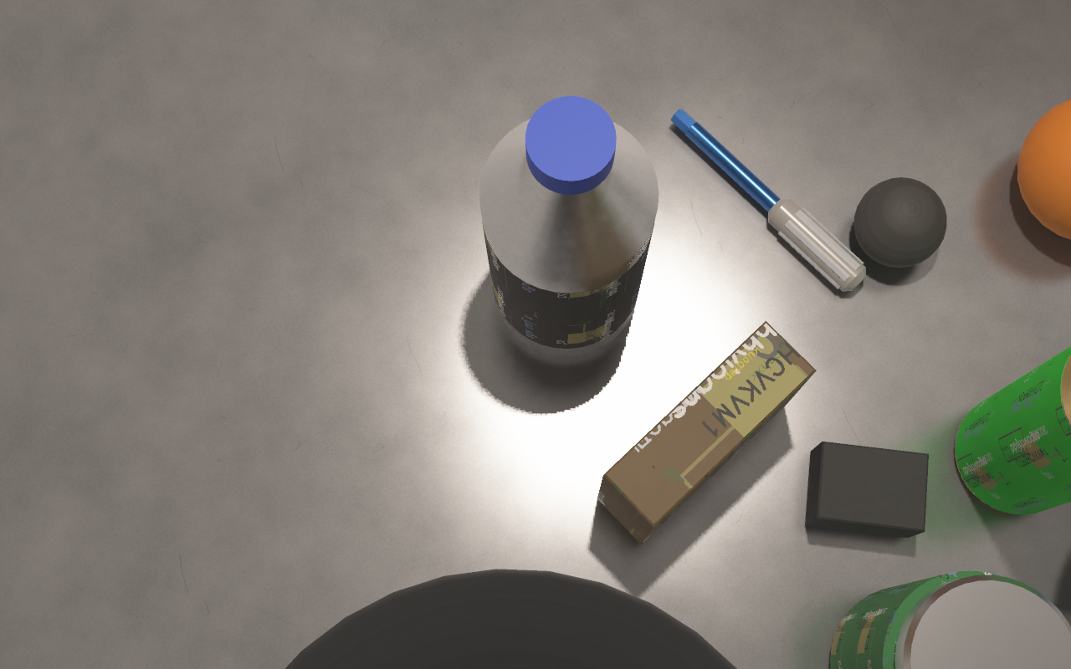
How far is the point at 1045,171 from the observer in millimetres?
570

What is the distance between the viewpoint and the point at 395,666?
0.554m

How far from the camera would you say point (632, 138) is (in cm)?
49.0

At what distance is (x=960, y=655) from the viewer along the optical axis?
45.1 centimetres

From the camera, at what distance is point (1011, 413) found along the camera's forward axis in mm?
511

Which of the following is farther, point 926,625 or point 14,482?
point 14,482

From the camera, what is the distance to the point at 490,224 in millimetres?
484

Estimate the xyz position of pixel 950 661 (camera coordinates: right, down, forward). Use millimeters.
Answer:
(140, 111, 450)

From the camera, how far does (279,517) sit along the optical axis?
58.3 cm

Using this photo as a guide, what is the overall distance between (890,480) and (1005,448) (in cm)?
5.2

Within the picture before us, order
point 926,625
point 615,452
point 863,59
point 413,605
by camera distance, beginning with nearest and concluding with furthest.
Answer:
1. point 926,625
2. point 413,605
3. point 615,452
4. point 863,59

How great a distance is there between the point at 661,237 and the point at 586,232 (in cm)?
15.2

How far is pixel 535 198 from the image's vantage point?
46.0cm

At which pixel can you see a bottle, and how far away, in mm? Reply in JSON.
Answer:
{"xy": [567, 226], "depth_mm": 463}

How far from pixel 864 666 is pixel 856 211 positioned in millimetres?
204

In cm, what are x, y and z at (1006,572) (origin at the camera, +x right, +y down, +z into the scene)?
(20.2, 10.2, 57.3)

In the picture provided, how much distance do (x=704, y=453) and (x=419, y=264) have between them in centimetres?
17.2

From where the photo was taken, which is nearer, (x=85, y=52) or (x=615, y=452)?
(x=615, y=452)

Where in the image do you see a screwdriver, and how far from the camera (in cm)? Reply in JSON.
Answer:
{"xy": [783, 213], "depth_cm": 59.8}
